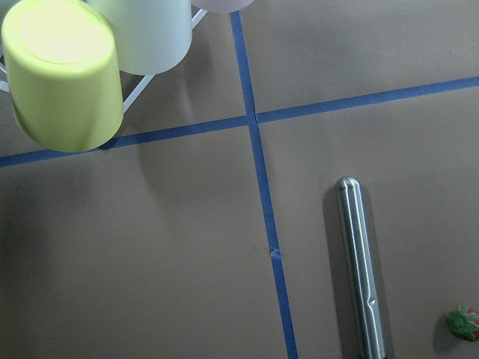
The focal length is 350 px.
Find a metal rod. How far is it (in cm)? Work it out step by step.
Location: (348, 187)
Endpoints: (351, 270), (372, 266)
Apparent size = √((372 - 351)² + (270 - 266)²) = 21 px
Real size ≈ 2.0 cm
Distance from the camera = focal length · real size / apparent size = 350 · 2.0 / 21 = 33.3 cm
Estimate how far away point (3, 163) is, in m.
0.338
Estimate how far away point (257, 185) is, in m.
0.342
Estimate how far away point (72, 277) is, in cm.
34.1
